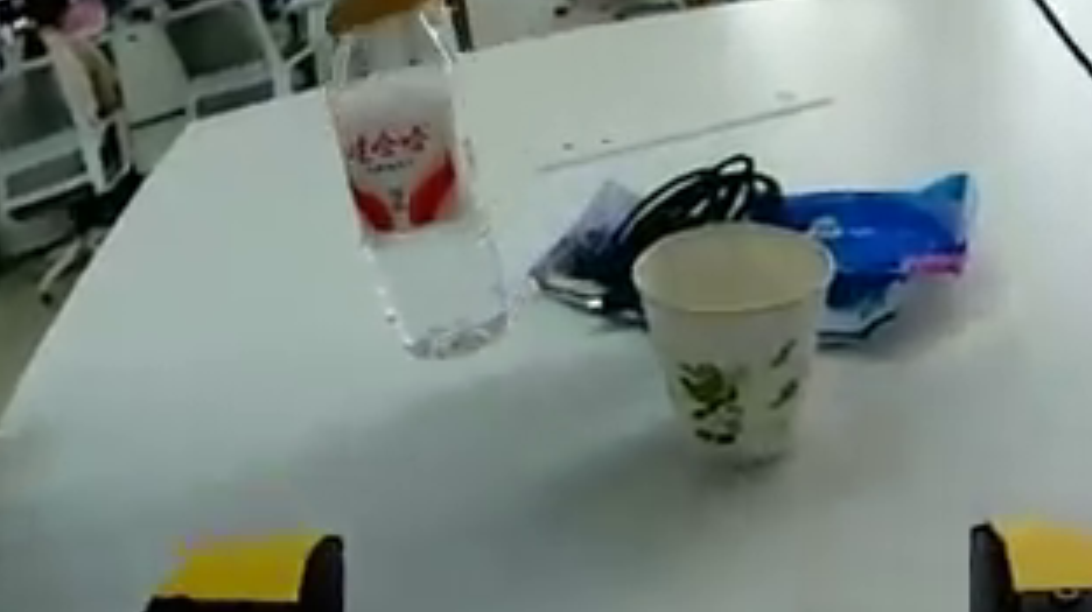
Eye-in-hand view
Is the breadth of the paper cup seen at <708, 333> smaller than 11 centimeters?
yep
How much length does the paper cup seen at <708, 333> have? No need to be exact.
roughly 9 centimeters
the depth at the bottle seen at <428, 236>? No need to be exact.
roughly 30 centimeters
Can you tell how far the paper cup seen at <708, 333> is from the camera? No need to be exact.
roughly 25 centimeters
